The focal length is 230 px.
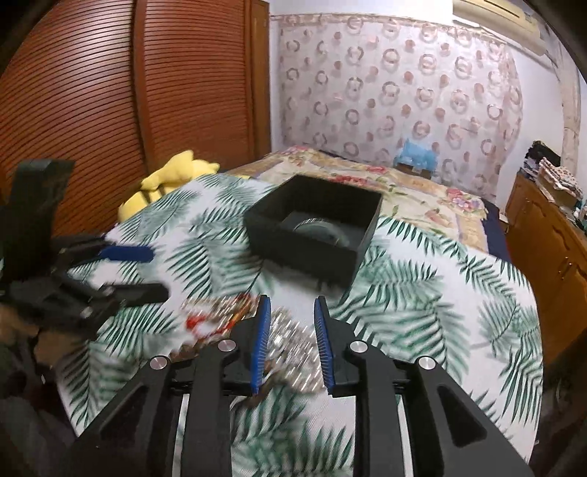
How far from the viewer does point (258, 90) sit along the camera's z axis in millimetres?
1176

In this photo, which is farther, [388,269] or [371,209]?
[371,209]

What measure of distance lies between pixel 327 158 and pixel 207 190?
114.3 cm

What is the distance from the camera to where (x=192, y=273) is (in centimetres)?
24.7

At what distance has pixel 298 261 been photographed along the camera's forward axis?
235 millimetres

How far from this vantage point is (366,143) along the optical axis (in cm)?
185.6

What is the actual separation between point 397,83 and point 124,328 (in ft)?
7.153

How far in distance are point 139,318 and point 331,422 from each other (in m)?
0.210

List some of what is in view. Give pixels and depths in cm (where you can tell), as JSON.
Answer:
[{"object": "pale green bangle", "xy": [317, 226]}, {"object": "slatted wardrobe", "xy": [128, 103], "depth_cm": 61.0}]

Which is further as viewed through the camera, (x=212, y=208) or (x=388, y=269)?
(x=212, y=208)

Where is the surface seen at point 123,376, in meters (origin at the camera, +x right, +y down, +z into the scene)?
(-0.158, 0.121, 0.141)

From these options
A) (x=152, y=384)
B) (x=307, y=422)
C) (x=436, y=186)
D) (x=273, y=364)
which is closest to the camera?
(x=152, y=384)

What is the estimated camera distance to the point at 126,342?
0.557 ft

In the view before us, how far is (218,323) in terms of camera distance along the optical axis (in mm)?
196

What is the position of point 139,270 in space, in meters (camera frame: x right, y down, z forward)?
(-0.203, 0.030, 0.250)

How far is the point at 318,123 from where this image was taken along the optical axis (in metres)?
1.965

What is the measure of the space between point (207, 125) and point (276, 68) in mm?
1464

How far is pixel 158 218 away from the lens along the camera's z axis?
1.145 ft
